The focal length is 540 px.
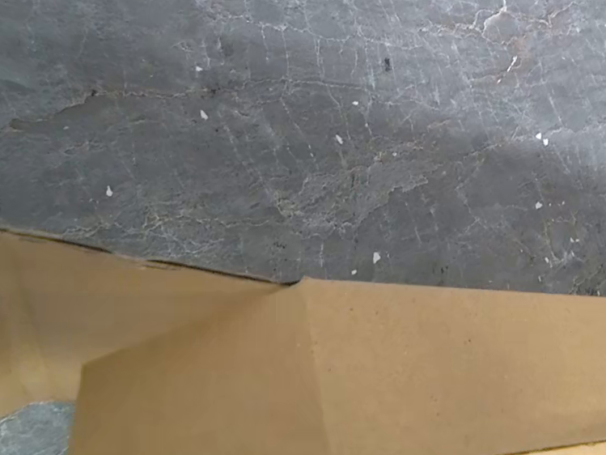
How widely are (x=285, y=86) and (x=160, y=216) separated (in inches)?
3.84

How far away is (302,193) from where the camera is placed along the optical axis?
31.8 cm

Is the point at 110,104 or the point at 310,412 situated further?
the point at 110,104

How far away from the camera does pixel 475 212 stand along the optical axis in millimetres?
349

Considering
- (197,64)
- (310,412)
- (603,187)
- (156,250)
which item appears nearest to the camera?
(310,412)

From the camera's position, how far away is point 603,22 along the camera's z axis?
44.6 centimetres

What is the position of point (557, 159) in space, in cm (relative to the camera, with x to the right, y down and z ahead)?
(19.3, -5.0, 38.5)

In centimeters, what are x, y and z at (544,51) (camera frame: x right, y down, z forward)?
(19.3, -13.5, 40.9)

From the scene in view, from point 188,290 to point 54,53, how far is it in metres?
0.210

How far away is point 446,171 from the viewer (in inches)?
13.81

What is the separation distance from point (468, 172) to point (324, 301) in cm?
25.8

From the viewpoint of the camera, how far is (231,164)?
31.0 centimetres

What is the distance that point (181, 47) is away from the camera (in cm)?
31.9

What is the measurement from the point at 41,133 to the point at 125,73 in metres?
0.046

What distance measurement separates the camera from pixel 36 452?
0.844 feet

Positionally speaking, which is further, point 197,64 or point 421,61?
point 421,61

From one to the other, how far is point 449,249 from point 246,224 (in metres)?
0.122

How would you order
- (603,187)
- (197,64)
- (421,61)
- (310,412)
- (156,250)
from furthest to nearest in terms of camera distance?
(603,187), (421,61), (197,64), (156,250), (310,412)

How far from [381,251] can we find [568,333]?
18.9cm

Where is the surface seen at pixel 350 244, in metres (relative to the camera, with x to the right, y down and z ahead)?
(0.029, 0.009, 0.318)

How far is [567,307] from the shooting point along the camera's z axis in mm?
143

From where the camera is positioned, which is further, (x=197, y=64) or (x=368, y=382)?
(x=197, y=64)

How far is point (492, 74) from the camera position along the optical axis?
38.5 centimetres
